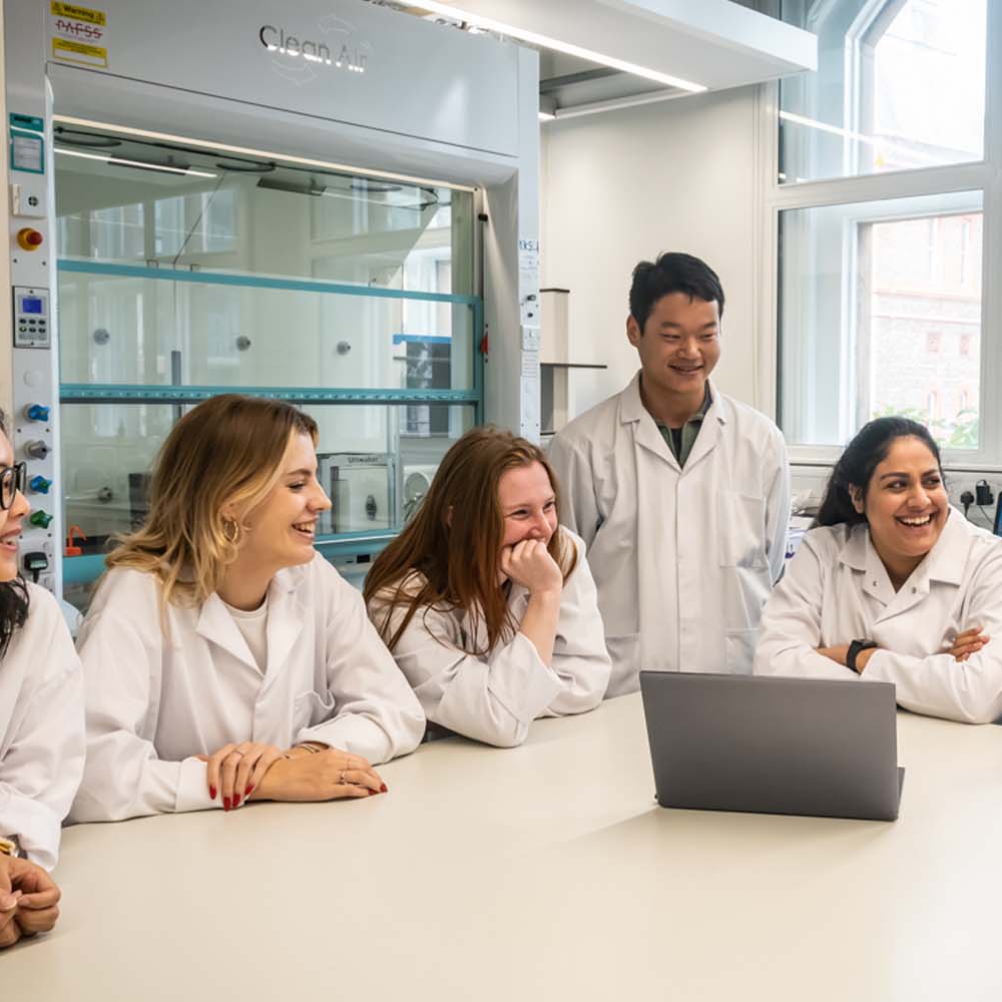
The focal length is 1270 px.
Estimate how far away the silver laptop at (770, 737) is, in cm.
177.1
